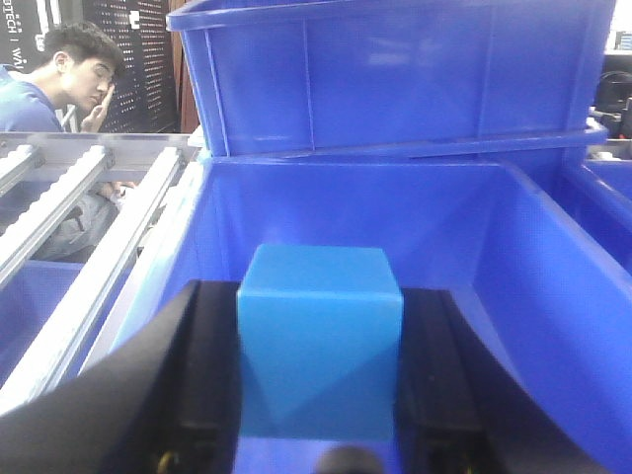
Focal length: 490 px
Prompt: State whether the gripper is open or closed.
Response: The gripper is closed around an object, with a dark finger on each side of it.

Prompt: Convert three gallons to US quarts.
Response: Three US gallons is 12 quarts.

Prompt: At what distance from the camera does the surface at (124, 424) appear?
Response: Approximately 0.064 metres.

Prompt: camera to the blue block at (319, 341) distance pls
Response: Approximately 0.105 metres.

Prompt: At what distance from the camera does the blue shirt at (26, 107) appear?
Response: Approximately 1.249 metres.

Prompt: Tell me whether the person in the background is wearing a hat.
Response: No, the person's dark hair is uncovered.

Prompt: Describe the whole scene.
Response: A dark gripper holds a light blue block in front of a large, deep blue bin, with more blue bins around it. Pale metal rails run along the left side, and a dark-haired person in a blue top leans with a hand near their face in the background.

